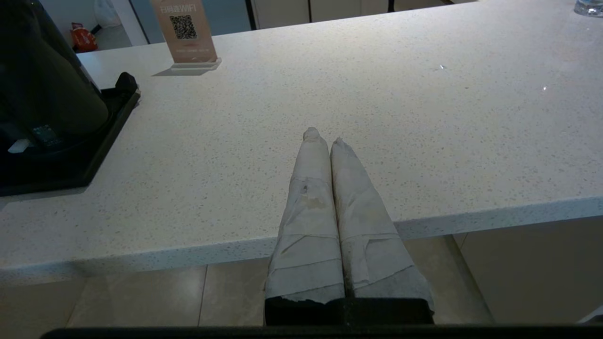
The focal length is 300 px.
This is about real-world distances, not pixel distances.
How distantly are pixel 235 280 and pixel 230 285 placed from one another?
0.027 metres

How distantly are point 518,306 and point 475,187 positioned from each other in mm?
775

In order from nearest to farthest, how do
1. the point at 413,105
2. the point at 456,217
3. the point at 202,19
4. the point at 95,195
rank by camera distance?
the point at 456,217 → the point at 95,195 → the point at 413,105 → the point at 202,19

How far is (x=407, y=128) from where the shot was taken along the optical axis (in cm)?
41.6

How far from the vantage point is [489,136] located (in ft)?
1.280

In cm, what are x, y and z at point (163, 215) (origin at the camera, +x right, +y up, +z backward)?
(-16.1, -4.8, -34.8)

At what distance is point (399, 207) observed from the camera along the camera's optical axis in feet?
1.073

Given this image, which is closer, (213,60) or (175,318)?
(213,60)

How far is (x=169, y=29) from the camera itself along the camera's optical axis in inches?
22.96

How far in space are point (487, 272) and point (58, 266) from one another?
113.0cm

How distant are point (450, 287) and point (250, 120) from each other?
1.051 m

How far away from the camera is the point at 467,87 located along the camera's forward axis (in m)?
0.471

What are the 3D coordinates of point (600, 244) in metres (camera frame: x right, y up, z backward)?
(0.587, -0.136, -0.586)

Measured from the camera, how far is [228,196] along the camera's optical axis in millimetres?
361

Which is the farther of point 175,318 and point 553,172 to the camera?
point 175,318

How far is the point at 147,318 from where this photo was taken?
112.9cm

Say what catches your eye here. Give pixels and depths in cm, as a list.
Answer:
- kettle (43, 75): 37.7 cm

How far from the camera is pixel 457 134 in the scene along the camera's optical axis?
39.8 centimetres
